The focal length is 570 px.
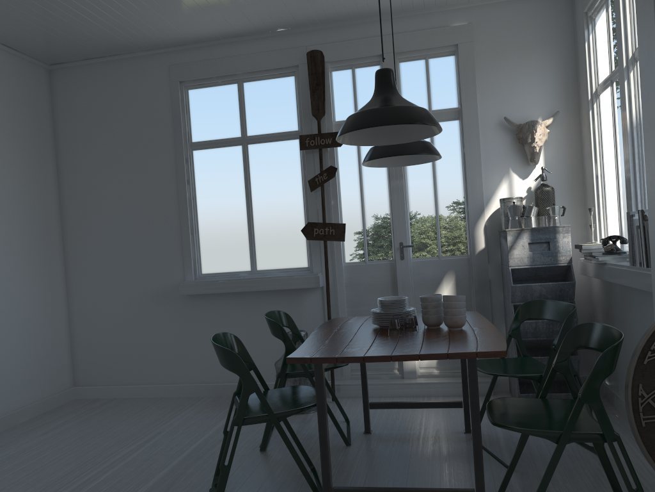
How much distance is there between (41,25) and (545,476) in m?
5.42

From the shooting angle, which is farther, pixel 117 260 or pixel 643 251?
pixel 117 260

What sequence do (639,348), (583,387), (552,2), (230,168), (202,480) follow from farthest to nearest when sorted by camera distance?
(230,168)
(552,2)
(202,480)
(639,348)
(583,387)

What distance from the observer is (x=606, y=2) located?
4.40 metres

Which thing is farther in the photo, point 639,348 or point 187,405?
point 187,405

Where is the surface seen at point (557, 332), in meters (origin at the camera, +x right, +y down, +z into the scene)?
(1.89, 0.63, 4.65)

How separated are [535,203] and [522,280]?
827mm

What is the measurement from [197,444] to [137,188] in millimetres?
2913

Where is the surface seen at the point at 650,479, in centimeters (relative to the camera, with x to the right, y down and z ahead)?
(188, 130, 330)

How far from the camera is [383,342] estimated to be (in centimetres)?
323

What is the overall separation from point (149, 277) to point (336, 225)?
2.14 m

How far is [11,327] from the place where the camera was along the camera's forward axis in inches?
215

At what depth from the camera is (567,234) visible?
4.64 metres

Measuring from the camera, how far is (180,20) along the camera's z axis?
528cm

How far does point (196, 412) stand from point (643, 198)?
417 centimetres

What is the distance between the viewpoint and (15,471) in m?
4.16

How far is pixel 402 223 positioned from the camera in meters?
5.52

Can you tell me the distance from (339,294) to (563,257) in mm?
2118

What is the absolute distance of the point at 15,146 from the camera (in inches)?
222

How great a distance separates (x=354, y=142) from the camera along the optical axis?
3.73 m

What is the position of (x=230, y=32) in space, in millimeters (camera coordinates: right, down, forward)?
(-964, -2225, 5642)

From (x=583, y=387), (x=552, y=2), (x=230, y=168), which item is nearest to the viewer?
(x=583, y=387)
